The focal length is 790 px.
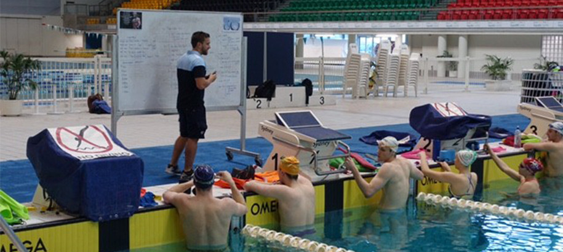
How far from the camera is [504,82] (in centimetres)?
2422

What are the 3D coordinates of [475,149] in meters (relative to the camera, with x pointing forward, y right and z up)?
(9.27, 2.28, -0.28)

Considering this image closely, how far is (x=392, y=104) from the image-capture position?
18234mm

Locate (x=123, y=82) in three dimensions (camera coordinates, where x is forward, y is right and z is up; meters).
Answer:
(8.38, -1.68, 0.46)

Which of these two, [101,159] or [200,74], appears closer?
[101,159]

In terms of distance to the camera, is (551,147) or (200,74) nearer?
(200,74)

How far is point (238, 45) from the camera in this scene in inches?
370

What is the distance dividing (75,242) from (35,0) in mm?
39002

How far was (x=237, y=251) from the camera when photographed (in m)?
6.16

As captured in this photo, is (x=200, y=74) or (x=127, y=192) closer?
(x=127, y=192)

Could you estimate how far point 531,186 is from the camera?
852 centimetres

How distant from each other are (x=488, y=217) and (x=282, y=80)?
396 inches

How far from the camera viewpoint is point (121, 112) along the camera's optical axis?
8430mm

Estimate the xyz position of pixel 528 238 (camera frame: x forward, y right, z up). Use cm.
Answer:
(680, 213, -98)

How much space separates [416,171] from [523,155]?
8.40 feet

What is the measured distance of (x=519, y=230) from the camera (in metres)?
7.09

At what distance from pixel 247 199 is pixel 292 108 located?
1008 cm

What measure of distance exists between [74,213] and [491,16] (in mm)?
23856

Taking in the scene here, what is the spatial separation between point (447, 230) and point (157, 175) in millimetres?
3073

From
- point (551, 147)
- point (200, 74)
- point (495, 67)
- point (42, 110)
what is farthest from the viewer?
point (495, 67)

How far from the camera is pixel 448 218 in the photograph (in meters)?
7.58

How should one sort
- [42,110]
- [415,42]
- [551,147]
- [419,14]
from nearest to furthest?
1. [551,147]
2. [42,110]
3. [419,14]
4. [415,42]

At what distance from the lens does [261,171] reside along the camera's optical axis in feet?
27.0
